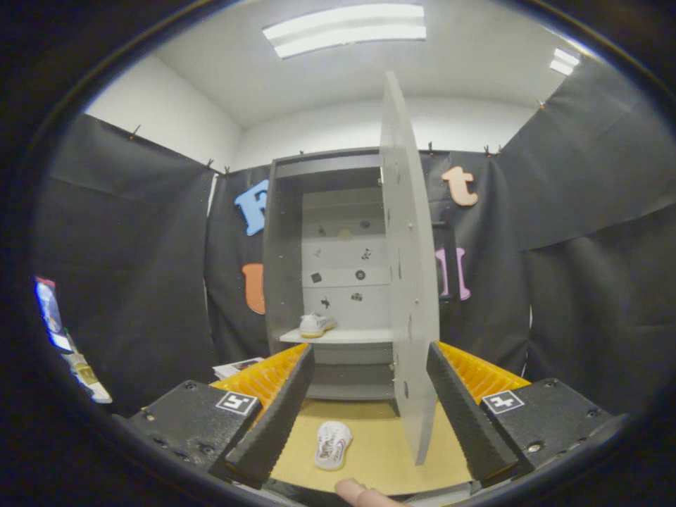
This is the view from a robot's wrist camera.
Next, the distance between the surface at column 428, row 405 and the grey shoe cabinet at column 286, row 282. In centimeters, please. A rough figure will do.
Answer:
65 cm
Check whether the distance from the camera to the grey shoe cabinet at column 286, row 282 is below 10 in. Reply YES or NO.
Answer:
NO
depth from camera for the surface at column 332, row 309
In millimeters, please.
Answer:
859 mm
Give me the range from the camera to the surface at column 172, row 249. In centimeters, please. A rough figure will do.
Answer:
100 cm
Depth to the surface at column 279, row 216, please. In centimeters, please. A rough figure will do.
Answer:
74 cm
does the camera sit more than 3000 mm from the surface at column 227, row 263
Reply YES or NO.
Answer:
NO
